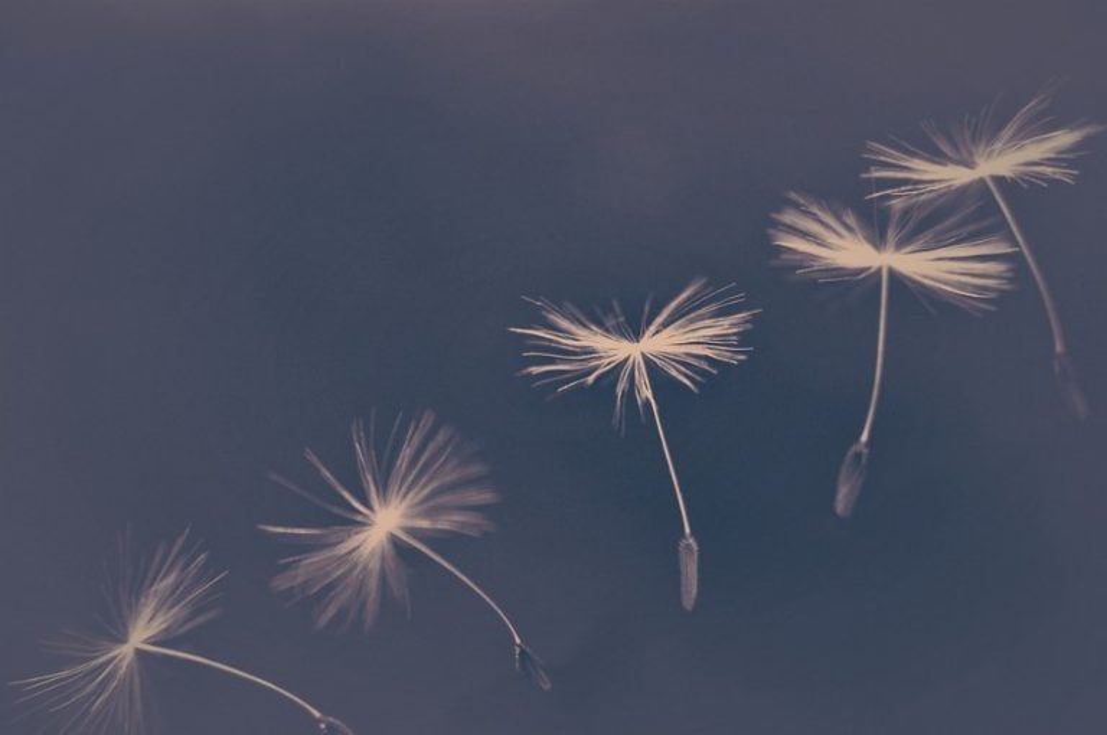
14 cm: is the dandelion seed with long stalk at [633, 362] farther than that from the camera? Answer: No.
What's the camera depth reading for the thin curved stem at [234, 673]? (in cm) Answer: 8.0 cm.
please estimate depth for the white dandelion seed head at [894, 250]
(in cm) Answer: 8.1 cm.
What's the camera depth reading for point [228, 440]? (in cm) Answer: 8.1 cm.
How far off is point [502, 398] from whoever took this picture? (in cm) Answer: 8.1 cm.
